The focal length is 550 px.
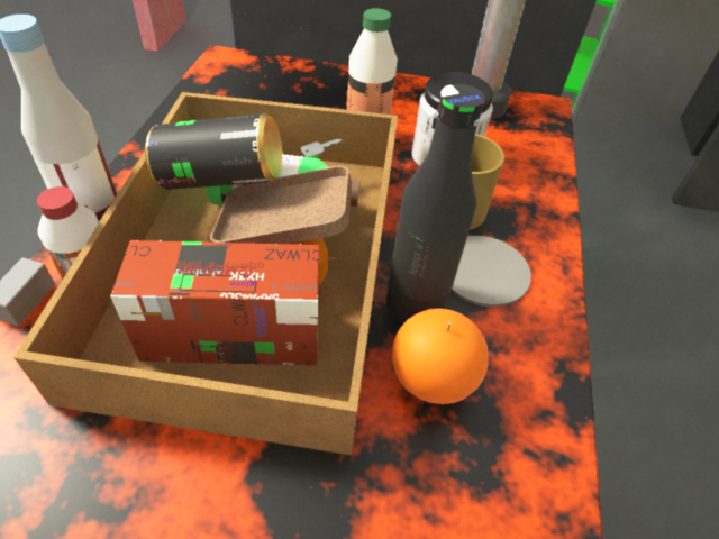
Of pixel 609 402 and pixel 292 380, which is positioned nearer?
pixel 292 380

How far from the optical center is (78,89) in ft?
8.12

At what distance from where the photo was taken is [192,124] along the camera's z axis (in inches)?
20.78

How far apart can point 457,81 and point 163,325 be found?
0.44 meters

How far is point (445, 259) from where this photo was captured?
1.539ft

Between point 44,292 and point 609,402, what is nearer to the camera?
point 44,292

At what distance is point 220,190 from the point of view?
1.930ft

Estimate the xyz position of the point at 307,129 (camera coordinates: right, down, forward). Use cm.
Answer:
(-6.3, -16.9, 66.6)

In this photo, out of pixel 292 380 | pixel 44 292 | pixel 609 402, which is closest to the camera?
pixel 292 380

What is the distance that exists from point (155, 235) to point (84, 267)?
0.415ft

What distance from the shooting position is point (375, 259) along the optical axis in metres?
0.49

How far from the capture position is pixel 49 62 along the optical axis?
0.45m

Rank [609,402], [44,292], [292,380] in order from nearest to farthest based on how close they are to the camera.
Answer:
1. [292,380]
2. [44,292]
3. [609,402]

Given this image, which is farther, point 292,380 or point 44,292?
point 44,292

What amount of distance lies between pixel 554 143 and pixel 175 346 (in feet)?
1.84

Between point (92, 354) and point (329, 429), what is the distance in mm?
235

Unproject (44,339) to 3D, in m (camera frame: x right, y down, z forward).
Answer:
(-0.251, 0.056, 0.426)

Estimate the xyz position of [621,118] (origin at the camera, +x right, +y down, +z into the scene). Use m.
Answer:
(1.177, -0.679, 2.554)

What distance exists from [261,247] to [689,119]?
259.4 centimetres

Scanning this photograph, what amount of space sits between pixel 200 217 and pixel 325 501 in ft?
1.12

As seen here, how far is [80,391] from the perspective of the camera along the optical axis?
1.405 ft

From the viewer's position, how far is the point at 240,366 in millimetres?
492

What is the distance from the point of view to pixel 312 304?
16.96 inches
